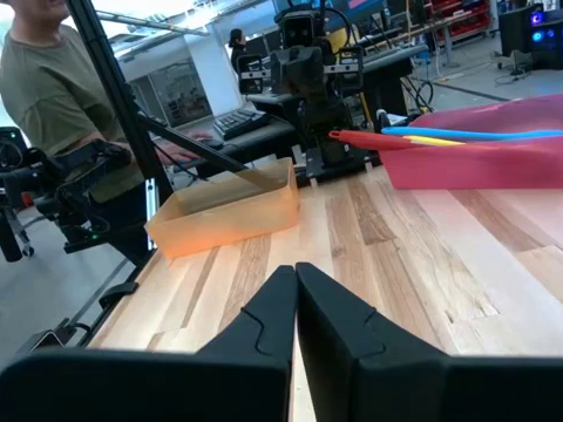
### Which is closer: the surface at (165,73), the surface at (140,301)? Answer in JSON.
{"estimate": "surface at (140,301)"}

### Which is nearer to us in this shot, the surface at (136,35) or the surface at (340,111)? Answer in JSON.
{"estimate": "surface at (340,111)"}

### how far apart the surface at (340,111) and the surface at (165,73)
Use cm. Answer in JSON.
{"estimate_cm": 484.2}

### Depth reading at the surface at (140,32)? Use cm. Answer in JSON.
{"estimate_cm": 481.4}

